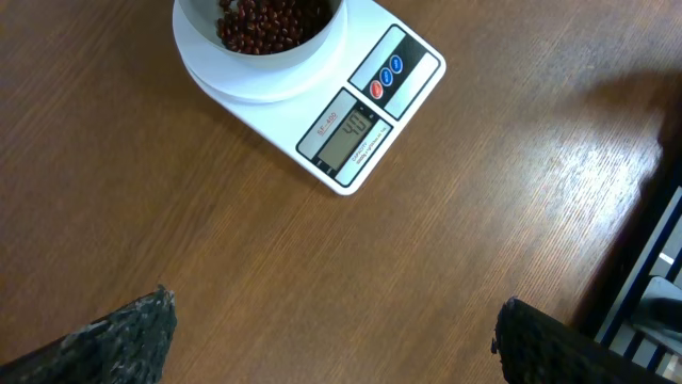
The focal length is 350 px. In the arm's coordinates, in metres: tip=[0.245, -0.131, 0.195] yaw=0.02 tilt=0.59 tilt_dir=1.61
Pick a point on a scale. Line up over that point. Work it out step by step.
Scale: pixel (330, 107)
Spot straight below the gripper: (344, 263)
Error right in the picture ≈ -0.012 m
Error up in the picture ≈ 0.130 m
Picture right, in the arm's axes = (cos(yaw), sin(yaw)) = (cos(0.02), sin(0.02)) = (1.000, 0.020)
Picture up, in the arm's axes = (-sin(yaw), cos(yaw)) = (-0.020, 1.000)
Move = error right · picture right + error up · picture up = -0.012 · (1.000, 0.020) + 0.130 · (-0.020, 1.000) = (-0.015, 0.130) m
Goal = tip + move = (0.245, -0.131) + (-0.015, 0.130) = (0.230, -0.001) m
Distance to move = √((-0.015)² + 0.130²) = 0.131 m
Already lined up (within 0.02 m)? 0.131 ≥ 0.02, so no
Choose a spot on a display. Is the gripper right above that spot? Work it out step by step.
Display: pixel (348, 133)
Spot straight below the gripper: (344, 263)
Error right in the picture ≈ 0.003 m
Error up in the picture ≈ 0.109 m
Picture right, in the arm's axes = (cos(yaw), sin(yaw)) = (cos(0.02), sin(0.02)) = (1.000, 0.020)
Picture up, in the arm's axes = (-sin(yaw), cos(yaw)) = (-0.020, 1.000)
Move = error right · picture right + error up · picture up = 0.003 · (1.000, 0.020) + 0.109 · (-0.020, 1.000) = (0.001, 0.109) m
Goal = tip + move = (0.245, -0.131) + (0.001, 0.109) = (0.246, -0.022) m
Distance to move = √(0.001² + 0.109²) = 0.109 m
Lined up (within 0.02 m)? 0.109 ≥ 0.02, so no
